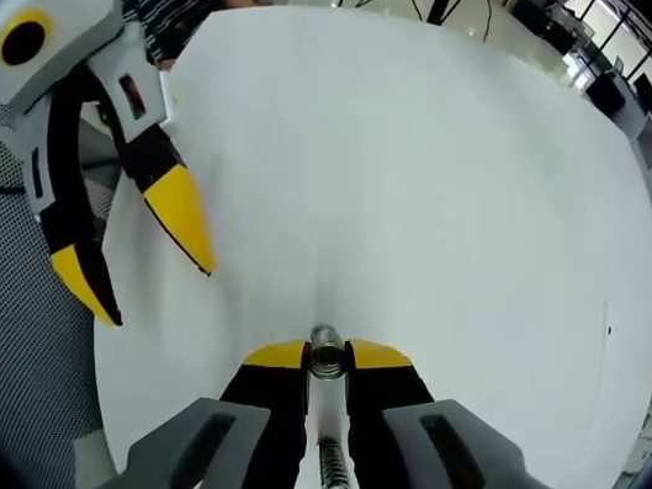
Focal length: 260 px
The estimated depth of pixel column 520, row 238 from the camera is 19.6 centimetres.
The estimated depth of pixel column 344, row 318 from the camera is 16.8 centimetres.
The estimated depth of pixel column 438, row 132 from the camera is 21.8 centimetres.
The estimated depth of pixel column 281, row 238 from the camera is 18.0 centimetres.
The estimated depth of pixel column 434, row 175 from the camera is 20.4 centimetres.
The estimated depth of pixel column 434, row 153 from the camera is 21.1 centimetres.
